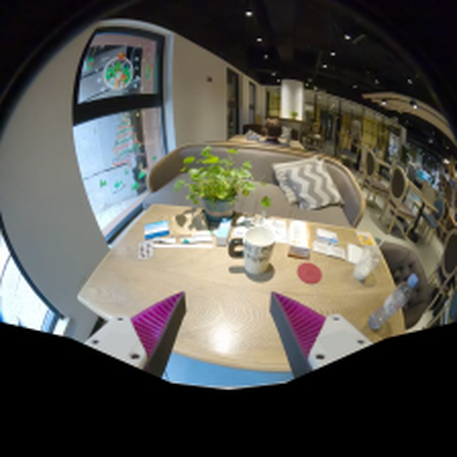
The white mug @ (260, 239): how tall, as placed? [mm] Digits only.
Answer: 131
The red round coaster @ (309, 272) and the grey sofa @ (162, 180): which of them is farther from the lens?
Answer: grey sofa
